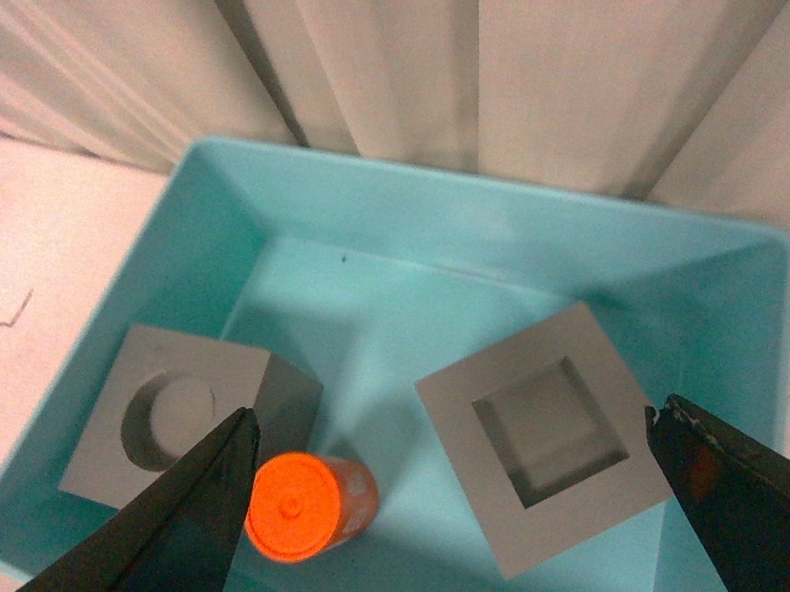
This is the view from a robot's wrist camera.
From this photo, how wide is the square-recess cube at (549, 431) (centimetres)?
approx. 8.8 cm
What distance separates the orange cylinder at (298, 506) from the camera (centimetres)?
approx. 21.5 cm
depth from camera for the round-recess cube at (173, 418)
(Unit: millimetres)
approx. 263 mm
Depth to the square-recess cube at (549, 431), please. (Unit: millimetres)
approx. 219 mm
